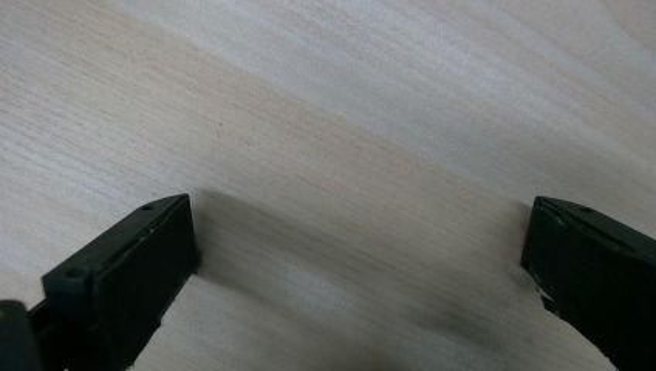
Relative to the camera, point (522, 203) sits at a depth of 95mm.
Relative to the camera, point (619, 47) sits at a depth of 92mm.
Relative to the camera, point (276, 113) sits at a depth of 94mm.
